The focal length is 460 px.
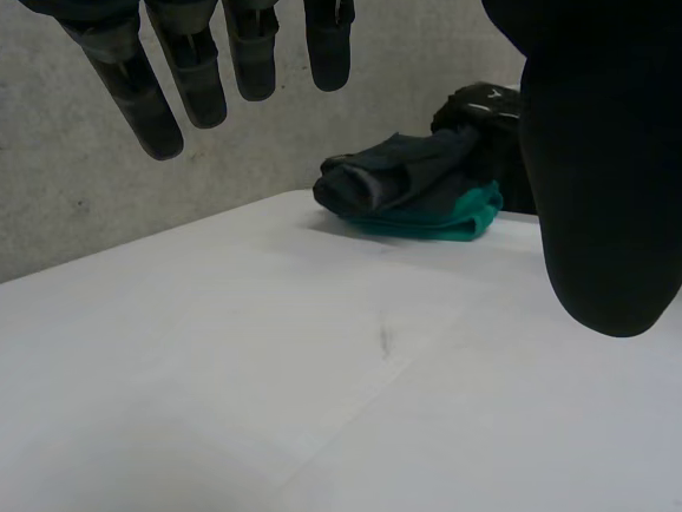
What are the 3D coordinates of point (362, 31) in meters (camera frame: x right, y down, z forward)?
(0.051, -0.527, 1.081)

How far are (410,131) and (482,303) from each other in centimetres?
96.3

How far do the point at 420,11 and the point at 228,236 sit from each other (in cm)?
91.7

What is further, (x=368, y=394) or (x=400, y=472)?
(x=368, y=394)

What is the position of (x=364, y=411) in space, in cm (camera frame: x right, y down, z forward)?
(1.6, 10.7, 31.9)

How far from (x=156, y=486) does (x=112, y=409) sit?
0.311 feet

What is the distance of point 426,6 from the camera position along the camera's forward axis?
49.95 inches

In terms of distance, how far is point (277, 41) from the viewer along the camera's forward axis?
0.893 meters

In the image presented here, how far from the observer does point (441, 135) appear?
0.607 m

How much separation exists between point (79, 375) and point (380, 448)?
10.33 inches

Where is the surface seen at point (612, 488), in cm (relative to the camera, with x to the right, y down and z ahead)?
(14.4, 12.4, 24.2)

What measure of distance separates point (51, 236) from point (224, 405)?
46.6 centimetres

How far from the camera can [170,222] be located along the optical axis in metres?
0.784

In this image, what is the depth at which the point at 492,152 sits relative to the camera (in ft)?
2.012

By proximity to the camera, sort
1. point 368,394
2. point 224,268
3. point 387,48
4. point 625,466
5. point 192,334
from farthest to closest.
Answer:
point 387,48 > point 224,268 > point 192,334 > point 368,394 > point 625,466

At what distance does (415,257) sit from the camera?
568 mm

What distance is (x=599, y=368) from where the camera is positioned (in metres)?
0.338

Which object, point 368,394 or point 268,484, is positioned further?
point 368,394

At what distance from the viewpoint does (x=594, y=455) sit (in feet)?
0.864

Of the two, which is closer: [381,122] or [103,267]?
[103,267]

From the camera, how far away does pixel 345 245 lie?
2.072 feet

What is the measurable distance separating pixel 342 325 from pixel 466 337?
112 mm

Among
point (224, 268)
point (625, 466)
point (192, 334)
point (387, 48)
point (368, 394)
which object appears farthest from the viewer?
point (387, 48)
